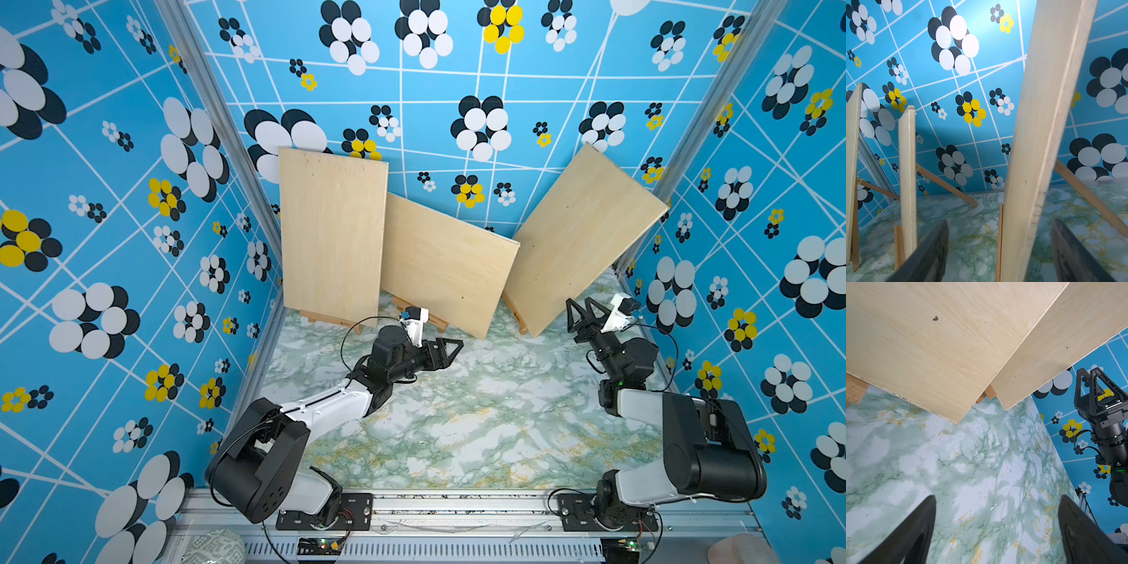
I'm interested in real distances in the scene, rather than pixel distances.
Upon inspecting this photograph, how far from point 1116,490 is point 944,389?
37.0 centimetres

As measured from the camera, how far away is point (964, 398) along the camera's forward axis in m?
0.233

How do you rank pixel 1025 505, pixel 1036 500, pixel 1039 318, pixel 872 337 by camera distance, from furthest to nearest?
pixel 1036 500, pixel 1025 505, pixel 1039 318, pixel 872 337

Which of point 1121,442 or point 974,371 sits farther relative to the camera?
point 1121,442

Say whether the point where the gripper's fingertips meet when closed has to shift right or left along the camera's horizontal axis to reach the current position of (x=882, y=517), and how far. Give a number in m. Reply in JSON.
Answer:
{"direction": "left", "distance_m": 0.121}

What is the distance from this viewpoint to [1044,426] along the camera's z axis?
68.6 centimetres

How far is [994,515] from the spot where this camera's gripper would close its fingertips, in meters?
0.232

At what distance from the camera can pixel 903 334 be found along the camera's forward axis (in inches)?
6.72

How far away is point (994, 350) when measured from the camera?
20.6 centimetres

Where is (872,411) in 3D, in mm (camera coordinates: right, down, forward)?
(-155, -15, 222)

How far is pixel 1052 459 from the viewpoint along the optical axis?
60.9 cm

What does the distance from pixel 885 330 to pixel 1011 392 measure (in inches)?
10.26

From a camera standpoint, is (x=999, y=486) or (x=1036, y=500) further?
(x=1036, y=500)

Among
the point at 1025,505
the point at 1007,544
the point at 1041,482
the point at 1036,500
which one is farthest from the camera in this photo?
the point at 1041,482

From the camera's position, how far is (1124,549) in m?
0.435

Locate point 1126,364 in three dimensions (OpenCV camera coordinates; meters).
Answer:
(0.493, -0.194, 0.522)

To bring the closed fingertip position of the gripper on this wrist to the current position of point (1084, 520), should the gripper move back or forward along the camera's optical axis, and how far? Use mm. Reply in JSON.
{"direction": "back", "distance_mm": 24}

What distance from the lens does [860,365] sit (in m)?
0.176

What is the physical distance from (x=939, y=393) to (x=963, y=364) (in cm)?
5.1

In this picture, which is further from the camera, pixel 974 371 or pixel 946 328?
pixel 974 371

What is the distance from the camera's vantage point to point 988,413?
41.6cm

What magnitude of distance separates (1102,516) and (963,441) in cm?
67.4

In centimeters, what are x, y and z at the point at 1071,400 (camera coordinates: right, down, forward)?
(35.4, -9.0, 64.3)

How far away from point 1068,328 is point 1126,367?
1.214ft

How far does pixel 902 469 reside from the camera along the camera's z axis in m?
0.221

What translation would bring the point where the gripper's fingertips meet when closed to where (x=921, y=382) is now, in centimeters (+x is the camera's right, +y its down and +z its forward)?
(-8.8, -9.5, 10.6)

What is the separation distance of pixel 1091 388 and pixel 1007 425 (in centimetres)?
23.2
